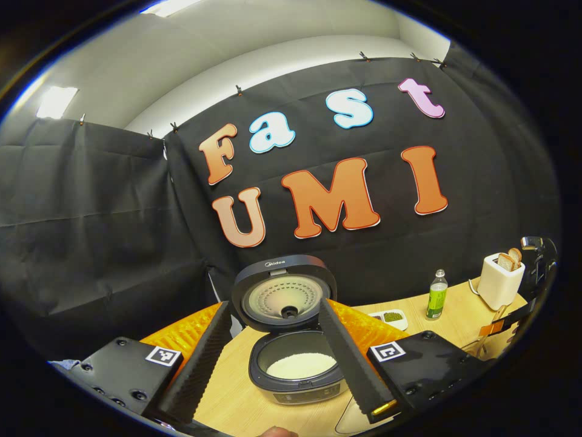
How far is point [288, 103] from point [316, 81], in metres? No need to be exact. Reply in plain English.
distance from point [288, 103] to point [316, 81] is roughly 0.21 metres
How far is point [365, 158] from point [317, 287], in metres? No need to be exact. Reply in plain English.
distance from point [365, 158] to point [317, 287] is roughly 0.59 metres
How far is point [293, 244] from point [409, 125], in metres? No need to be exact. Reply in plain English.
distance from point [293, 244] to point [409, 125] is roughly 0.80 metres
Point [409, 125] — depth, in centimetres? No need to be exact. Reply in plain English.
Relative to the camera, point [409, 125] sits at a depth of 62 centimetres.
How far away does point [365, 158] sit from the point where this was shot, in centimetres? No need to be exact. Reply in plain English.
From where the picture was taken, point [365, 158] is about 71 centimetres away.
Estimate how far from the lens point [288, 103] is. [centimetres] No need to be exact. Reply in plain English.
The distance between the lens and point [288, 103] is 80 centimetres.
